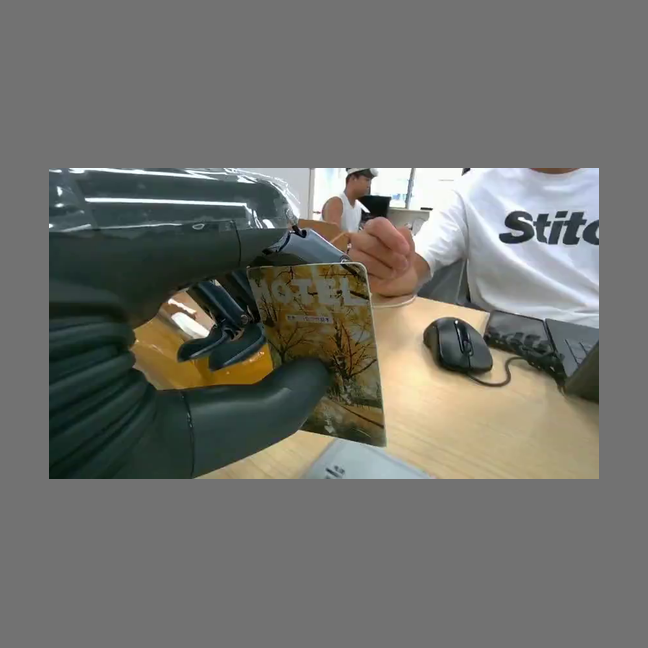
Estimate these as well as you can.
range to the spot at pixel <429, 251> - 616 mm
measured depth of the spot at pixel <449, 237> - 616 mm
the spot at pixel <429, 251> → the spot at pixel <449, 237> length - 57 mm
